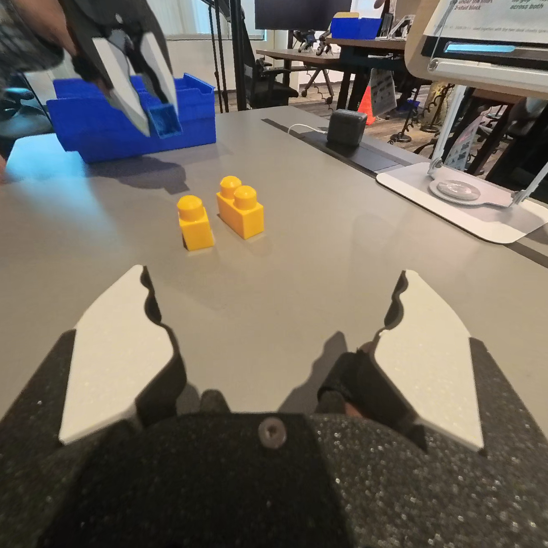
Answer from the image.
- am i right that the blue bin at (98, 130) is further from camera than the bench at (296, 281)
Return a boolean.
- True
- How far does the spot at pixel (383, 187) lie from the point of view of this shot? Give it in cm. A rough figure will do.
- 40 cm.
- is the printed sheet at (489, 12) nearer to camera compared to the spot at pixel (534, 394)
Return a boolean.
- False
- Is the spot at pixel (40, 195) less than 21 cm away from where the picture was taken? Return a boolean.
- False
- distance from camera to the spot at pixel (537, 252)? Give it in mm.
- 288 mm.
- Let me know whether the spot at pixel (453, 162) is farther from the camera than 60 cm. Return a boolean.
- True
